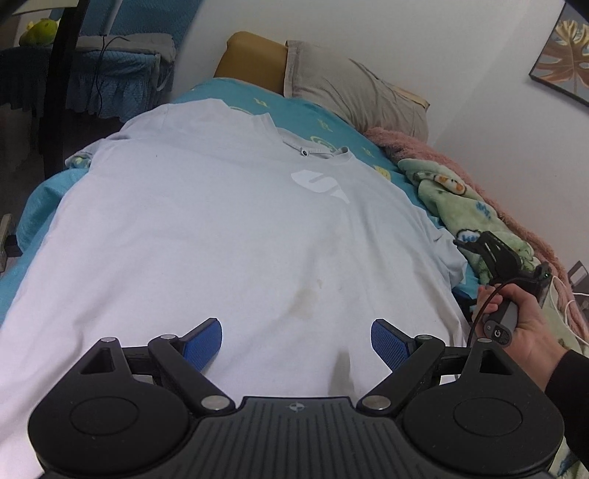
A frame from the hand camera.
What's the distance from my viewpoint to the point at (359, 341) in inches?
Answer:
8.1
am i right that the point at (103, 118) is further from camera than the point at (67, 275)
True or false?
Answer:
true
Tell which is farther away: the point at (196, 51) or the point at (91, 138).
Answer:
point at (196, 51)
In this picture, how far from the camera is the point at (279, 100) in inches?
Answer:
28.1
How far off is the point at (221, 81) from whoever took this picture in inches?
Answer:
25.8
